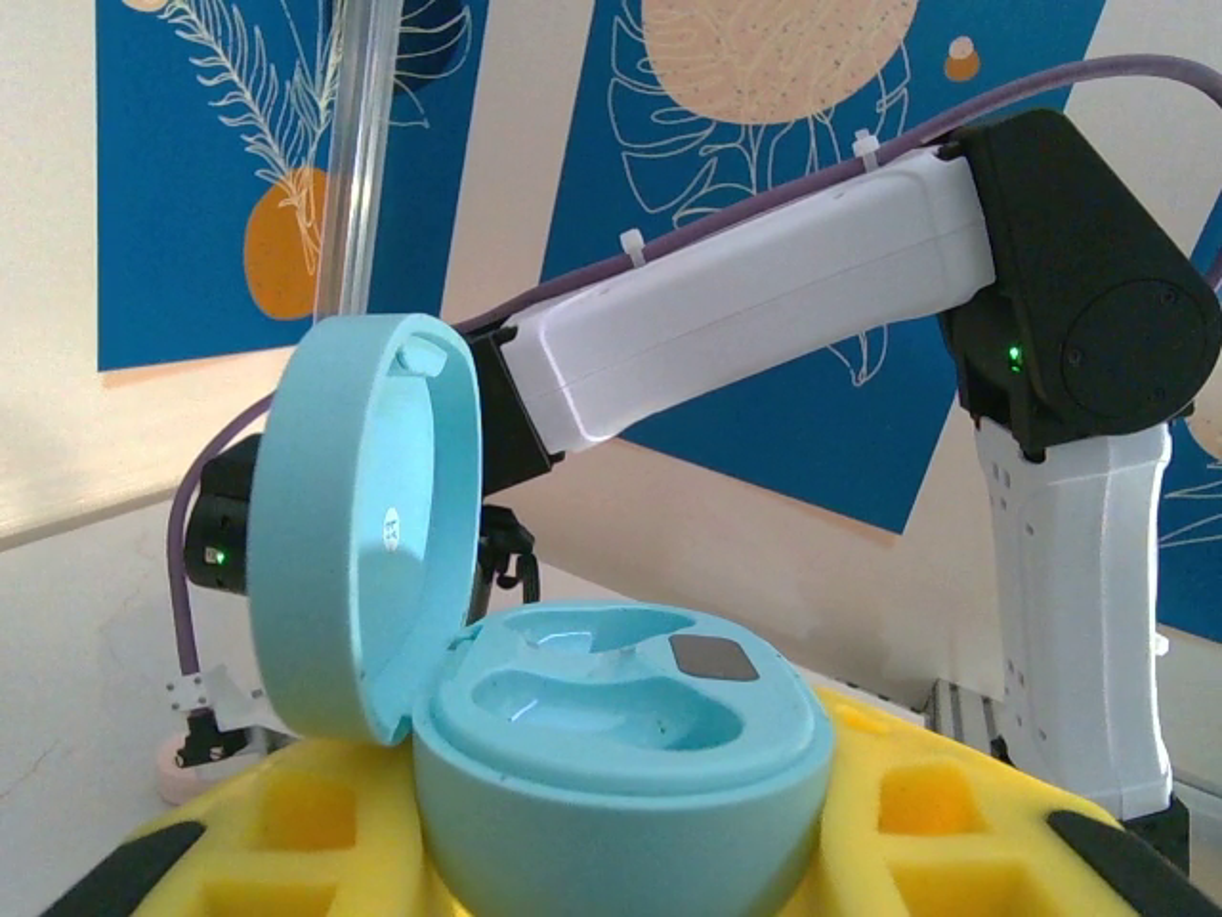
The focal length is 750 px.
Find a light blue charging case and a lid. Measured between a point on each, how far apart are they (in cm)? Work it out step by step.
Light blue charging case: pixel (625, 759), depth ≈ 6.5 cm
Lid: pixel (340, 619), depth ≈ 6.7 cm
Offset in the image plane ≈ 2.8 cm
Depth offset = 6.7 − 6.5 = 0.2 cm
Total distance = √(offset in the image plane² + depth offset²) = √(2.8² + 0.2²) = 2.8 cm
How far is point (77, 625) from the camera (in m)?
0.518
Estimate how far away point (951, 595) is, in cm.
69.6
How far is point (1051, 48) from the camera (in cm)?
58.3
